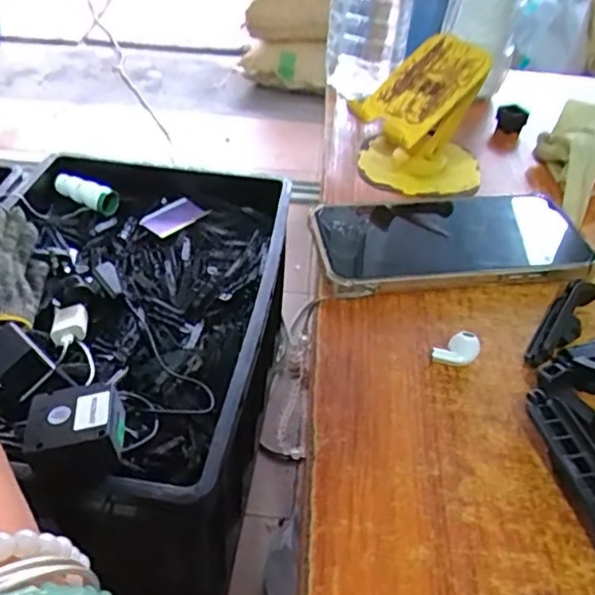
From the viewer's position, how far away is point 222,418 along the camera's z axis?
2.084 ft

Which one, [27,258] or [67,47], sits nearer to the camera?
[27,258]

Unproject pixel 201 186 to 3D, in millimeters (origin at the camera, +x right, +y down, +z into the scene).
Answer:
(-157, -181, 998)

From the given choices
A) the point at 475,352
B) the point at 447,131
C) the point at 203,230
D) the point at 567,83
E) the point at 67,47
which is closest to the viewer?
the point at 475,352

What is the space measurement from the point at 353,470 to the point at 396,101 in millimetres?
267

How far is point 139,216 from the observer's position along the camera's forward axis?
38.64 inches

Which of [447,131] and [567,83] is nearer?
[447,131]

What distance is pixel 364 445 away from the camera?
0.278 metres

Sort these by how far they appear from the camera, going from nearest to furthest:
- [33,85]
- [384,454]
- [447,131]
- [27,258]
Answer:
[384,454] → [447,131] → [27,258] → [33,85]

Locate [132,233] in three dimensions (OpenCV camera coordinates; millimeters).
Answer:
(-256, -100, 952)

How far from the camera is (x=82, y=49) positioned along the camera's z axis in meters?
2.193

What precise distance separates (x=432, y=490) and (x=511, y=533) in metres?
0.035

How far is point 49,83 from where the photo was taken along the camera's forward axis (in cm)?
198.1

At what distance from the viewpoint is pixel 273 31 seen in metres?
2.074

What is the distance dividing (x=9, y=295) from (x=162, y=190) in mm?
333

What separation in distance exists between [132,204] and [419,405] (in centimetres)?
82.9

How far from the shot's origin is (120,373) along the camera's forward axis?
737 mm

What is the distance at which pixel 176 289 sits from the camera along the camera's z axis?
33.84 inches

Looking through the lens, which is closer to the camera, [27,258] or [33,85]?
[27,258]

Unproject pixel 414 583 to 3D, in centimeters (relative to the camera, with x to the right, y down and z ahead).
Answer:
(4.4, 10.8, 23.1)

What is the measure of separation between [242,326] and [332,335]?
1.584 ft

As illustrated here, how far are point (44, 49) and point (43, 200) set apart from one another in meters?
1.445

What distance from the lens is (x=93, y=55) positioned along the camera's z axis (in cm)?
215.4
